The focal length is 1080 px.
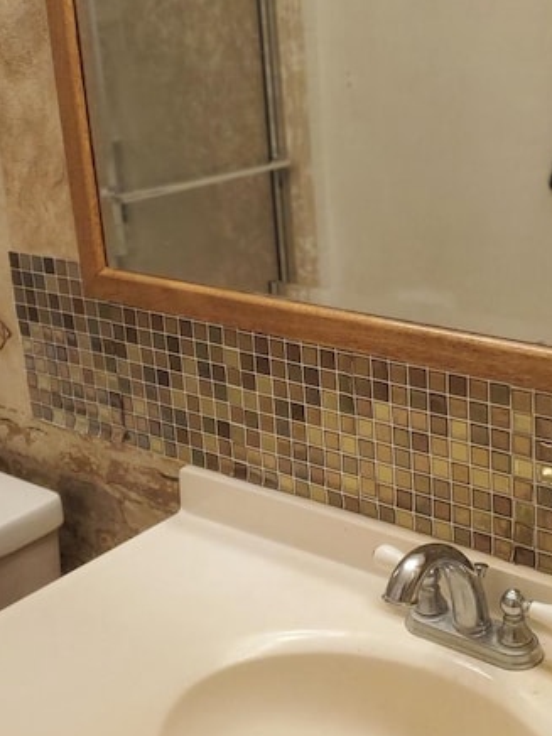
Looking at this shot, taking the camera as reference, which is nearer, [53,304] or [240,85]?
[240,85]

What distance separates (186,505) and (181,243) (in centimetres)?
34

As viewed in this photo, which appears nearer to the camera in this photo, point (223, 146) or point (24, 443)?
point (223, 146)

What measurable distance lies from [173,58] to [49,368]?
0.49 meters

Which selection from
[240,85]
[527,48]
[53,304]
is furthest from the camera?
[53,304]

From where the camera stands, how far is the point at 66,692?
41.9 inches

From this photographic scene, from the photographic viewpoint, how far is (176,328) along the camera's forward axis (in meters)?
1.35

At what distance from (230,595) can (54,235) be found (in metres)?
0.54

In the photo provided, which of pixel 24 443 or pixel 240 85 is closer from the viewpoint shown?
pixel 240 85

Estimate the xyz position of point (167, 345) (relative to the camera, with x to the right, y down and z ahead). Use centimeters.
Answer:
(-13, -3, 137)

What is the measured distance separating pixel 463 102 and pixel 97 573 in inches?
26.4

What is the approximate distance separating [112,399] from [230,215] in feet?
1.10

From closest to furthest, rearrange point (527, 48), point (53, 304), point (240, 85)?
point (527, 48) < point (240, 85) < point (53, 304)

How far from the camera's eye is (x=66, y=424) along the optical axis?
1.55 m

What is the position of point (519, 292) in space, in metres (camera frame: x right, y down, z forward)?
(0.24, -0.07, 1.04)

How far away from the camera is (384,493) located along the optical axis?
3.98 ft

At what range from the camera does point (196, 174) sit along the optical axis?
1301 millimetres

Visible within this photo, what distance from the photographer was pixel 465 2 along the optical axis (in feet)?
3.36

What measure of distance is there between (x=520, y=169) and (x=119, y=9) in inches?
22.0

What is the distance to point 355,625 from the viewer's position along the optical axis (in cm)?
114

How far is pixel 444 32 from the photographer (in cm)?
105

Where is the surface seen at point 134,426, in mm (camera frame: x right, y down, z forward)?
(-186, 76, 1457)

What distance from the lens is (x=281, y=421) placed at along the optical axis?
4.22 ft
